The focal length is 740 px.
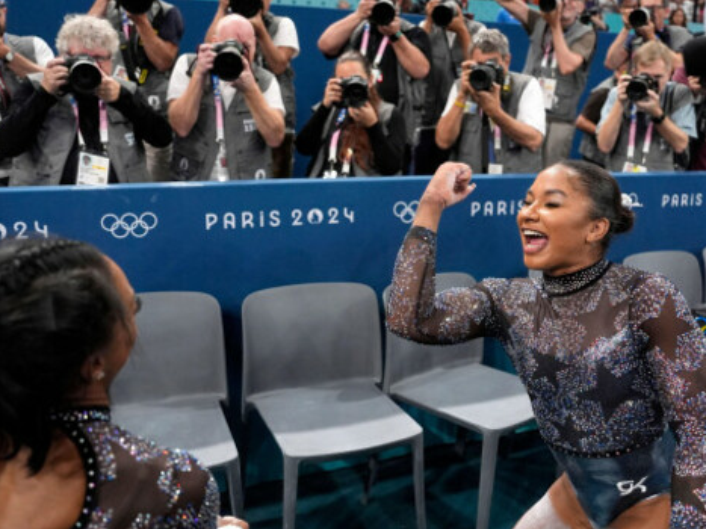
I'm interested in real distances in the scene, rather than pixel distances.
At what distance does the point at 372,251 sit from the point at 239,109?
98 cm

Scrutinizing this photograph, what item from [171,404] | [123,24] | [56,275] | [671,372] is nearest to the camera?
[56,275]

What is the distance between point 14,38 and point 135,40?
0.60 meters

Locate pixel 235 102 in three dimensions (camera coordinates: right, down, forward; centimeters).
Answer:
(-57, -79, 362)

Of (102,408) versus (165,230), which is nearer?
(102,408)

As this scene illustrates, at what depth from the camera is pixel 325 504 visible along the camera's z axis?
3255 millimetres

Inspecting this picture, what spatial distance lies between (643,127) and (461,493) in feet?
7.52

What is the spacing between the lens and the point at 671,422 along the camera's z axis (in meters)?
1.65

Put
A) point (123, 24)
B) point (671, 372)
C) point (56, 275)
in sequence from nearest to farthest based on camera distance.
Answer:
1. point (56, 275)
2. point (671, 372)
3. point (123, 24)

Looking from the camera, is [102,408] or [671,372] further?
[671,372]

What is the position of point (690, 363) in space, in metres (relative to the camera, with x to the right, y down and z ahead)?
(0.76, 0.22, 1.65)

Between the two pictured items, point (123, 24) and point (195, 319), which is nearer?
point (195, 319)

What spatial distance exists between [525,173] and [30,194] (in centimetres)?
250

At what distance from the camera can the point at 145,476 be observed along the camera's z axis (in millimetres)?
1107

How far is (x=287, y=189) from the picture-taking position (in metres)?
3.13

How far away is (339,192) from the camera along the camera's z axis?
323 centimetres

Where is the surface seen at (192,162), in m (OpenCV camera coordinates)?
(-0.79, -0.51, 3.72)

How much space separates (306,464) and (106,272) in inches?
97.7

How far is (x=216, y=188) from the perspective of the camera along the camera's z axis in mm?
3017

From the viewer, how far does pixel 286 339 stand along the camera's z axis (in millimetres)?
3109

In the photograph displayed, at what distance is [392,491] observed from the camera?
3349mm

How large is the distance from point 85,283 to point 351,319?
217 cm

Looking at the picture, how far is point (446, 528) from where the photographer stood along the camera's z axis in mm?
3078
